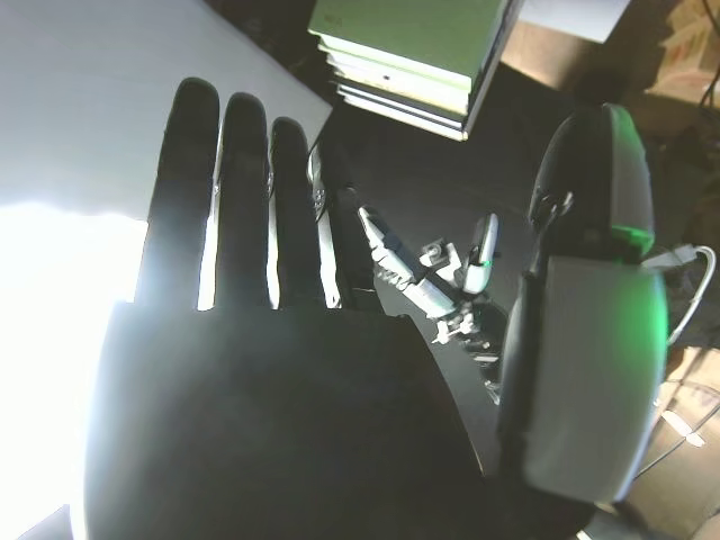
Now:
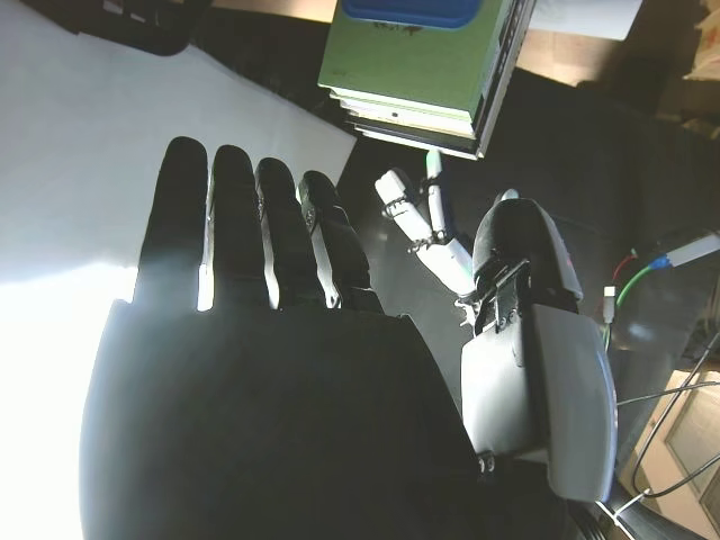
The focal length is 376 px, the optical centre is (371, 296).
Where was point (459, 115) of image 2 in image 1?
[458, 82]
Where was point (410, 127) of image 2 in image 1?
[399, 95]
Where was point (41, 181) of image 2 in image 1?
out of view
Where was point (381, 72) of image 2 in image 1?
[379, 26]
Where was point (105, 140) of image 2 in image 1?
[52, 56]
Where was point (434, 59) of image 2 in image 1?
[437, 19]
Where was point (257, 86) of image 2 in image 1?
[233, 29]
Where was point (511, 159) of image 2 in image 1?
[483, 150]
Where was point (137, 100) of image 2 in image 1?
[95, 17]
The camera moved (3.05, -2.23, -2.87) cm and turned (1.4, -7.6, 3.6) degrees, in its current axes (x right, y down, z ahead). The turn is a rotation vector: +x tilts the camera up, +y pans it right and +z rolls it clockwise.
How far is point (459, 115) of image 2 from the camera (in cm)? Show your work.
In image 1: (458, 82)
Lens distortion: small
With the camera's turn undone = (458, 82) rotated by (-1.4, 7.6, -3.6) degrees = (497, 79)
Shift in x = 497 - 459 = 38 px
Pixels from centre = 497 - 371 = 126 px
Depth = (focal length × move right - pixels from centre × move ahead) / shift = (376 × 3.05 - 126 × (-2.87)) / 38 = (1146.8 - (-361.62)) / 38 = 1508.42 / 38 = 39.7 cm
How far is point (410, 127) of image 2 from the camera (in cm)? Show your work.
In image 1: (399, 95)
Lens distortion: small
With the camera's turn undone = (399, 95) rotated by (-1.4, 7.6, -3.6) degrees = (437, 101)
Shift in x = 437 - 410 = 27 px
Pixels from centre = 437 - 371 = 66 px
Depth = (focal length × move right - pixels from centre × move ahead) / shift = (376 × 3.05 - 66 × (-2.87)) / 27 = (1146.8 - (-189.42)) / 27 = 1336.22 / 27 = 49.5 cm
